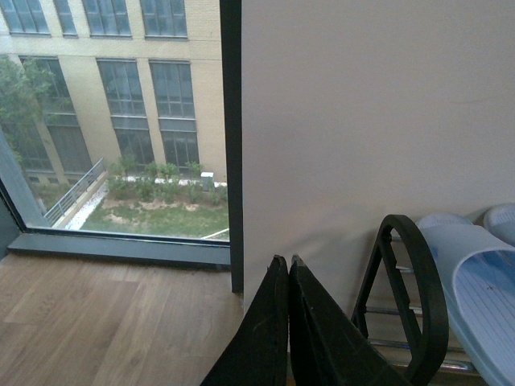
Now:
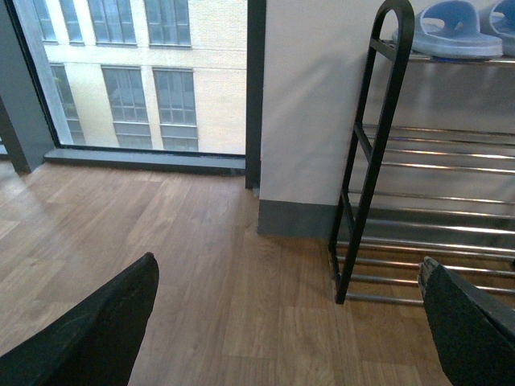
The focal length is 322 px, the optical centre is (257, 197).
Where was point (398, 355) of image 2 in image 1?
out of view
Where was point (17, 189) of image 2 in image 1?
hidden
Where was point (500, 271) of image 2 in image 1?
hidden
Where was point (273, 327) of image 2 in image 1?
hidden
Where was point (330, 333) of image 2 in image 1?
hidden
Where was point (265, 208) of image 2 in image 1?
hidden
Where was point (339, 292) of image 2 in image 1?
hidden
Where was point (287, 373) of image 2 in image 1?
out of view
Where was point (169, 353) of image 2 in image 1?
out of view
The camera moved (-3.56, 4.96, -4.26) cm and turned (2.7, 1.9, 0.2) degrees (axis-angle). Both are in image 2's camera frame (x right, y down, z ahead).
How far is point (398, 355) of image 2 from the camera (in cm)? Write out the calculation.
Same point in image 1: out of view, so can't triangulate
Depth by eye ≈ 61.1 cm
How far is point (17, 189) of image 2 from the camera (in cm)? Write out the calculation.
Same point in image 1: hidden, so can't triangulate
Depth by eye ≈ 110.7 cm
